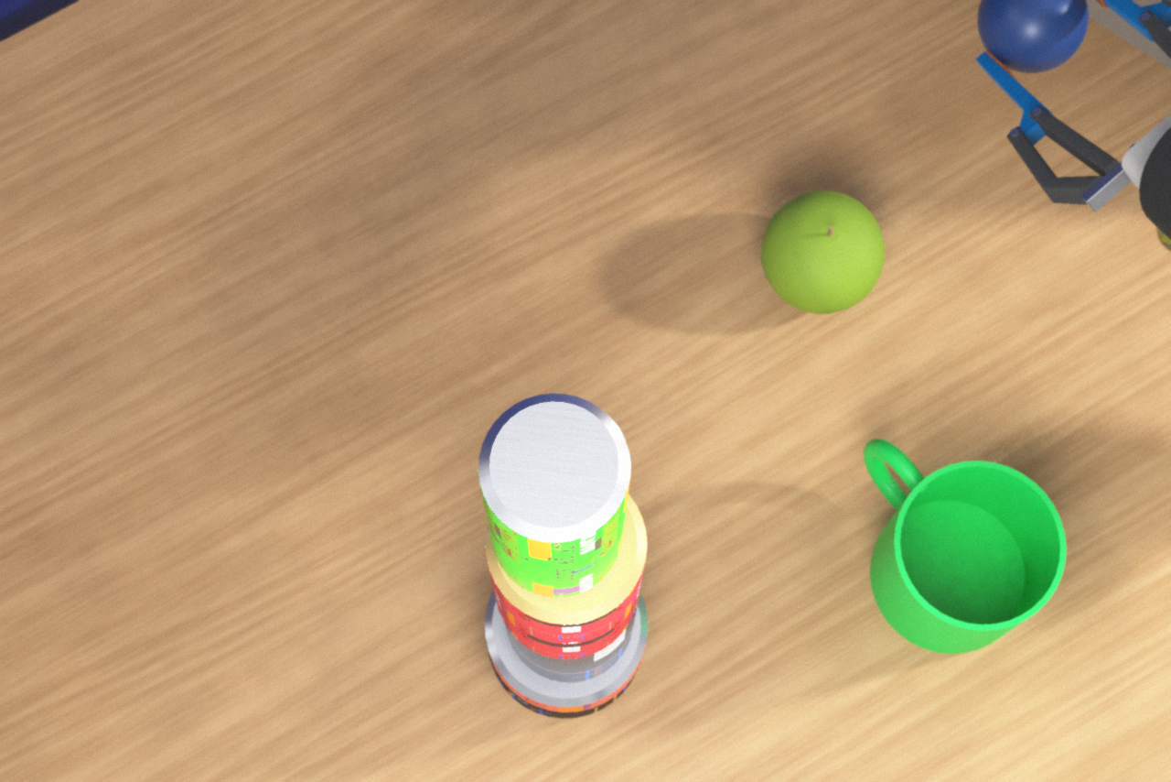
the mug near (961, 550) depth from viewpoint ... 118.4 centimeters
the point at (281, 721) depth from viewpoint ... 116.3 centimeters
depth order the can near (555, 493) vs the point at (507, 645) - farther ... The point at (507, 645)
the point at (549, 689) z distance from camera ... 109.8 centimeters
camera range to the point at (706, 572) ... 118.4 centimeters
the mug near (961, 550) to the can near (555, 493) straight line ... 50.0 centimeters
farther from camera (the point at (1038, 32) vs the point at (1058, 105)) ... The point at (1058, 105)
